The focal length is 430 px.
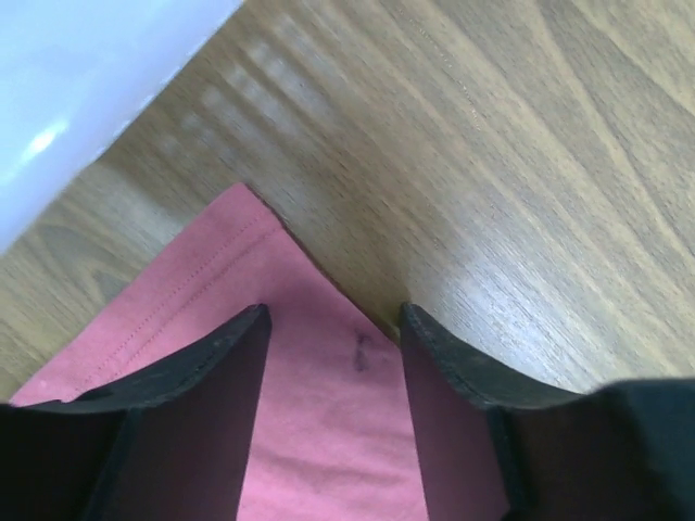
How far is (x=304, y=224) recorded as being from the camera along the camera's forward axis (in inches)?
5.59

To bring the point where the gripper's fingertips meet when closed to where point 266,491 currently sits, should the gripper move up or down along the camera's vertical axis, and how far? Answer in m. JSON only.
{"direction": "down", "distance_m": 0.074}

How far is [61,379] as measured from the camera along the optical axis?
15.8 cm

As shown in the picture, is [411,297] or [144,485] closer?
[144,485]

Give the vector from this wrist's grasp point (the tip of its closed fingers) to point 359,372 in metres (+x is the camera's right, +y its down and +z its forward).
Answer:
(0.009, 0.023, 0.006)

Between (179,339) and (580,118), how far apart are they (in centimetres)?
15.4

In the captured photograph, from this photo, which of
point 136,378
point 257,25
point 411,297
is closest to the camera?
point 136,378

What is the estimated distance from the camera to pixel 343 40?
0.128 m

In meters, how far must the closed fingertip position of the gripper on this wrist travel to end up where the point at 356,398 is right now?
0.035

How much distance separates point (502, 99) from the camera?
0.131 metres

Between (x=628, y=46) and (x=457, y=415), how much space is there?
0.125 m

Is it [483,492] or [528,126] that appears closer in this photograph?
[483,492]

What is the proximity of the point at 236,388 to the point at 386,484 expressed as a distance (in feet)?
0.295

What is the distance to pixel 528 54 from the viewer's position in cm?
12.8

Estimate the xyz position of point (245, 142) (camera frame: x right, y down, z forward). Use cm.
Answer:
(-3.3, -4.0, 13.6)

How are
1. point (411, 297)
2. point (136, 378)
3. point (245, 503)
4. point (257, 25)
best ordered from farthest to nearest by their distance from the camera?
point (245, 503) > point (411, 297) > point (257, 25) > point (136, 378)

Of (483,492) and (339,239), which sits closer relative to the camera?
(483,492)

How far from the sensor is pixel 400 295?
148 millimetres

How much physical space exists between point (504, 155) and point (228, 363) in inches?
4.08

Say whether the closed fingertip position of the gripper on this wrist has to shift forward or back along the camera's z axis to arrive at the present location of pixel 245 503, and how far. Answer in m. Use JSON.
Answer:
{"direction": "forward", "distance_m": 0.021}

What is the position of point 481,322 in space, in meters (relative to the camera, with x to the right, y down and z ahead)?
(0.046, 0.020, 0.150)

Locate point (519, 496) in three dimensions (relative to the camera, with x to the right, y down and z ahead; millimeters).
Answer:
(23, 31, 57)

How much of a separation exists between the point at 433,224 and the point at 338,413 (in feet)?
0.257

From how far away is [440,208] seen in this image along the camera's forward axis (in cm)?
14.0

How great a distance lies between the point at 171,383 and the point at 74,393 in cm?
11.0

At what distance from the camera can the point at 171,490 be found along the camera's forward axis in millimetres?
72

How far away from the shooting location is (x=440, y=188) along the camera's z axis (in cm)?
13.8
